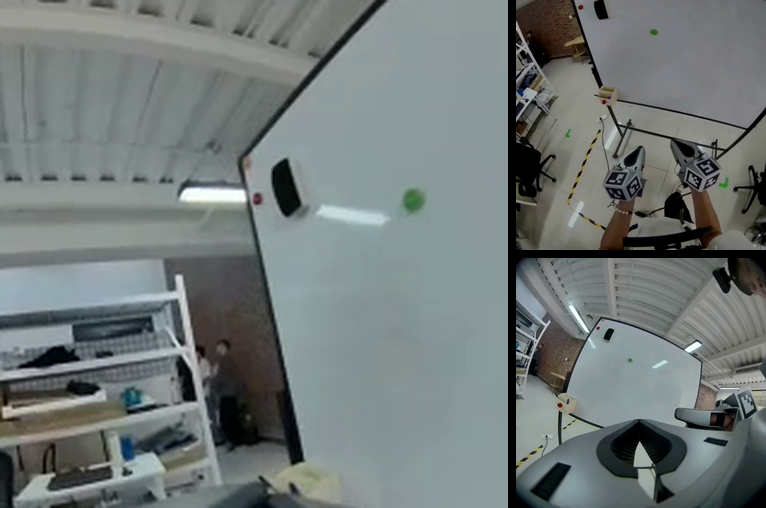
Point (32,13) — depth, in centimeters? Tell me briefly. About 142 cm.
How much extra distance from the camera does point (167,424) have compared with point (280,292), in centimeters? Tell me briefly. Estimated 185 cm.
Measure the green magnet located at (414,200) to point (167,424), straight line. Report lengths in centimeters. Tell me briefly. Close to 272 cm.
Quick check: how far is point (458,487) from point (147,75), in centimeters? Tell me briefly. Looks like 240 cm.
